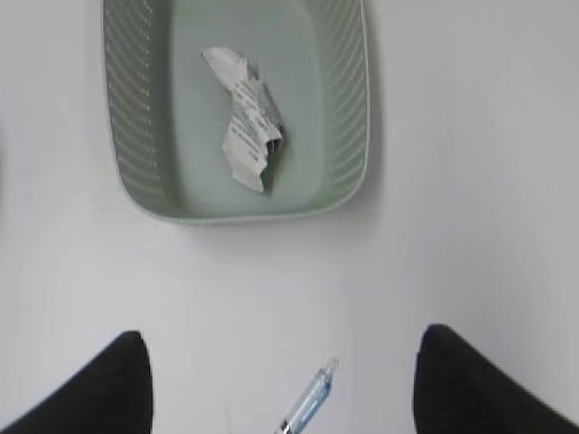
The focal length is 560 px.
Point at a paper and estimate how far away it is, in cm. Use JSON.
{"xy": [252, 138], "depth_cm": 38.5}
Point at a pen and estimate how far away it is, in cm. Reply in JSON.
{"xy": [317, 393], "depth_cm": 39.3}
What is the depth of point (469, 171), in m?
0.418
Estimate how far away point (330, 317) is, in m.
0.405
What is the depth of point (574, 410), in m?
0.412
